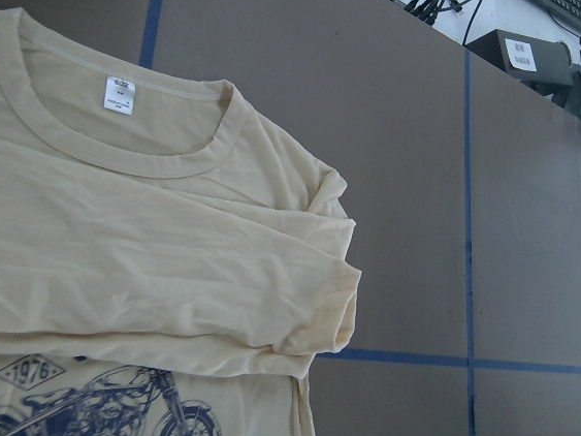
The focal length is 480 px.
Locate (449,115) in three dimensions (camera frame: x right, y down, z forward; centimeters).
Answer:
(19.5, -12.6, 59.1)

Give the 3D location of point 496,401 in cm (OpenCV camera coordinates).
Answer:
(23.5, 20.9, 55.0)

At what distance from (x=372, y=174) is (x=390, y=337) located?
0.16 meters

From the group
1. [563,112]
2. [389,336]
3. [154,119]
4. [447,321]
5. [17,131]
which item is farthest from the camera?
[563,112]

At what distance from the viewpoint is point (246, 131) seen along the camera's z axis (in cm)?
41.1

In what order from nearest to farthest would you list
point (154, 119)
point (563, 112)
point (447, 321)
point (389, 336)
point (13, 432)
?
point (13, 432), point (154, 119), point (389, 336), point (447, 321), point (563, 112)

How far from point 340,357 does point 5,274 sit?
0.28 metres

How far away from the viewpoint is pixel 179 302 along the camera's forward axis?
34.7cm

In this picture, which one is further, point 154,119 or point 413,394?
point 413,394

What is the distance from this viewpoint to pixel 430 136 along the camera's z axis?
562mm

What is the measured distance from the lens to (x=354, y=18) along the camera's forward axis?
521 millimetres

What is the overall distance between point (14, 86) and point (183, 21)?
147mm

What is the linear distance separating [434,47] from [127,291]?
477 millimetres

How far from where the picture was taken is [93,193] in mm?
331

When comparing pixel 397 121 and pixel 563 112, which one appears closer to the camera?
pixel 397 121

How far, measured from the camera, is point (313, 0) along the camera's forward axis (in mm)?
489

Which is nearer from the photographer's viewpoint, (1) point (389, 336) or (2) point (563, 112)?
(1) point (389, 336)

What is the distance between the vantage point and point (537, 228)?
0.66 metres

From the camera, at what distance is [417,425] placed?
47.3 centimetres

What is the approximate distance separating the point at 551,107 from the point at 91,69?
2.256 ft

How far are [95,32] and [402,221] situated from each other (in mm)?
339

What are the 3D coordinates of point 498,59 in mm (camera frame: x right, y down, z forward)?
(335, -255, 771)

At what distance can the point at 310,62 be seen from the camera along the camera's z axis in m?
0.47
